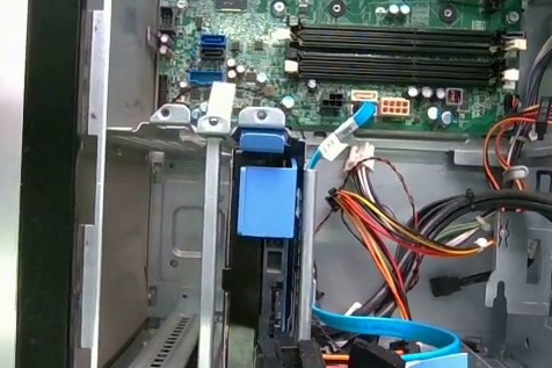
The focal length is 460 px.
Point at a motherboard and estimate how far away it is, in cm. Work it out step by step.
Location: (304, 1)
Edges: (160, 16), (521, 16)
Span in the image = 521 − 160 = 361 px
Physical span ≈ 24.6 cm
Distance from the camera = focal length × physical span ÷ span in the image = 460 × 24.6 ÷ 361 = 31.3 cm
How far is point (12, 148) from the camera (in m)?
0.336
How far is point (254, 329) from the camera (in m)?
0.179
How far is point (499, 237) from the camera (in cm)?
27.2
